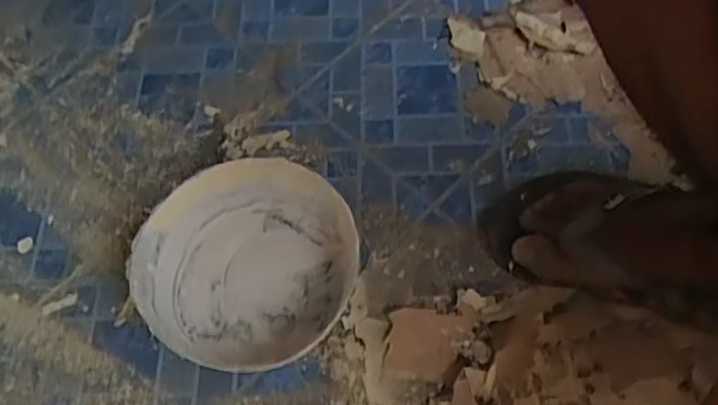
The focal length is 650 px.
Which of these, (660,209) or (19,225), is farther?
(19,225)

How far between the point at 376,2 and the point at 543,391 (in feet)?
1.58

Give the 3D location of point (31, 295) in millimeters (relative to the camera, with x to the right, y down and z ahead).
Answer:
(-316, 90, 625)

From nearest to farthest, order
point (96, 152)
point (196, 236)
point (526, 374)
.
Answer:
point (526, 374)
point (196, 236)
point (96, 152)

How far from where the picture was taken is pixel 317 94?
2.315 feet

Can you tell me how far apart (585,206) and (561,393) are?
6.48 inches

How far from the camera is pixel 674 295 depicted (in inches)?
22.07

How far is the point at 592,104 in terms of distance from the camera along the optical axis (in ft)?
2.23

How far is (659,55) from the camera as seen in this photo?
12.91 inches

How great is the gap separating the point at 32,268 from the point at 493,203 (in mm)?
458

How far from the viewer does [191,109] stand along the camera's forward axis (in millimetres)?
719

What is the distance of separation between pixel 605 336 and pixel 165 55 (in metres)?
0.57

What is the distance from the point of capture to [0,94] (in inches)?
29.38

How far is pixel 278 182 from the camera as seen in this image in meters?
0.59

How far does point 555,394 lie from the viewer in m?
0.54

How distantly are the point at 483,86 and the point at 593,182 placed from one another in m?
0.16

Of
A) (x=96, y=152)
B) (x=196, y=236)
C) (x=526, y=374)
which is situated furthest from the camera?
(x=96, y=152)

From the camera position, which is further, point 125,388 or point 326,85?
point 326,85

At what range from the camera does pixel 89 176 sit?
0.68 metres

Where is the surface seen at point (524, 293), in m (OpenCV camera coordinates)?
(0.151, 0.083, 0.587)

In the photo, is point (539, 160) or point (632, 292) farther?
point (539, 160)

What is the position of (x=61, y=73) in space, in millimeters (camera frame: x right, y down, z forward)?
(-346, -150, 753)

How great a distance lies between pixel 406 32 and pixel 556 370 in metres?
0.41
